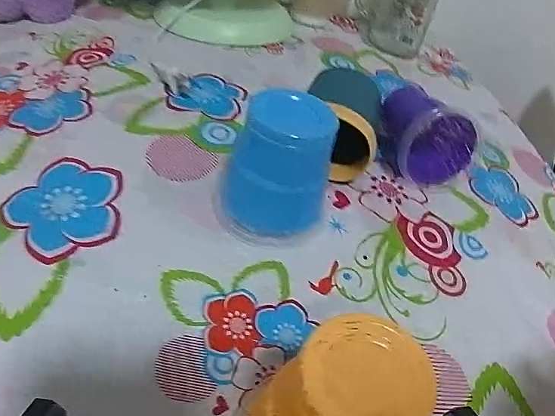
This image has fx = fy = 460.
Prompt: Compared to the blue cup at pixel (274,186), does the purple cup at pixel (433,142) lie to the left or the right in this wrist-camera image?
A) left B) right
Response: B

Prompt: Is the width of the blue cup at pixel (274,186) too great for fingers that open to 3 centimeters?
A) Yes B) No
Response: A

